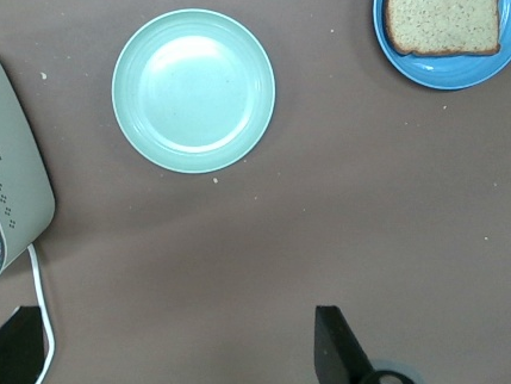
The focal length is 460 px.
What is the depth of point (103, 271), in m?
0.61
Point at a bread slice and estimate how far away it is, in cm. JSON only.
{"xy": [440, 13], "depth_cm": 55.8}
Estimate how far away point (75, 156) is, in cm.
59.2
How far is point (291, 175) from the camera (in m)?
0.60
